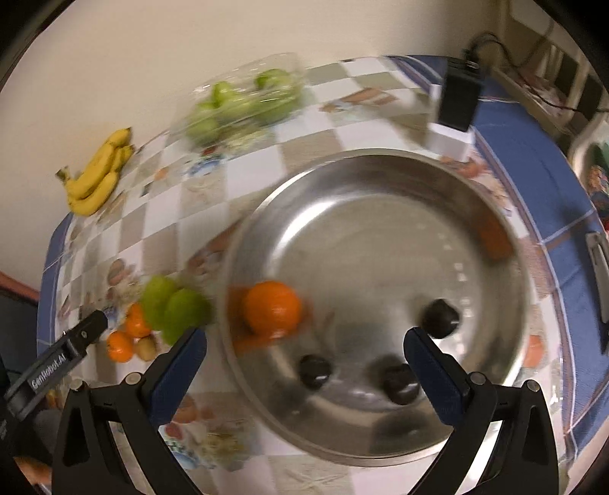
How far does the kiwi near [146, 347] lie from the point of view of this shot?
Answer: Roughly 18.3 centimetres.
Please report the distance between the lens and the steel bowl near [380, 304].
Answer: 16.7 centimetres.
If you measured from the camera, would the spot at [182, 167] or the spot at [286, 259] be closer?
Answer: The spot at [286, 259] is nearer.
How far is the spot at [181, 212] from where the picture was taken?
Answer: 24.7 centimetres from the camera.
